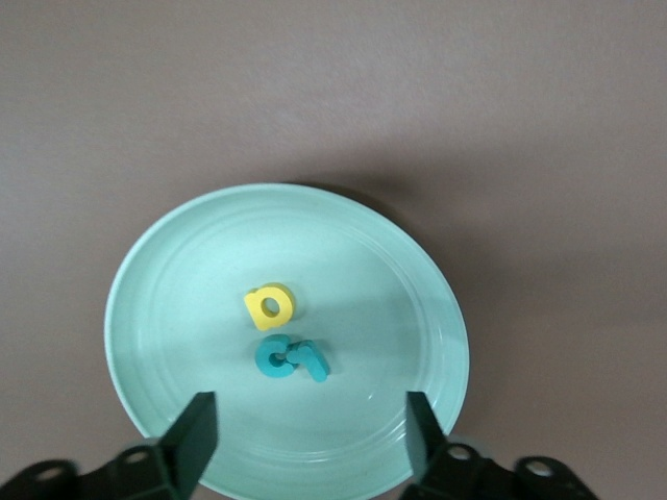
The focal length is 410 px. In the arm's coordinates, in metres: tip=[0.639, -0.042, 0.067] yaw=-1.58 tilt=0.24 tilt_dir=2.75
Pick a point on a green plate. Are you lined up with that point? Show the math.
Green plate: at (166, 272)
Going straight down, the gripper lands at: (329, 325)
Gap right in the picture: about -0.089 m
Gap up in the picture: about 0.033 m
Picture right, in the arm's axes = (cos(yaw), sin(yaw)) = (cos(-1.58), sin(-1.58)) = (-0.009, -1.000)
Picture up, in the arm's axes = (-sin(yaw), cos(yaw)) = (1.000, -0.009)
Move = gap right * picture right + gap up * picture up = -0.089 * (-0.009, -1.000) + 0.033 * (1.000, -0.009) = (0.034, 0.089) m
Goal = tip + move = (0.639, -0.042) + (0.034, 0.089) = (0.673, 0.047) m
Length of the move = sqrt(0.034^2 + 0.089^2) = 0.095 m
Lined up (within 0.02 m)? 0.095 >= 0.02, so no
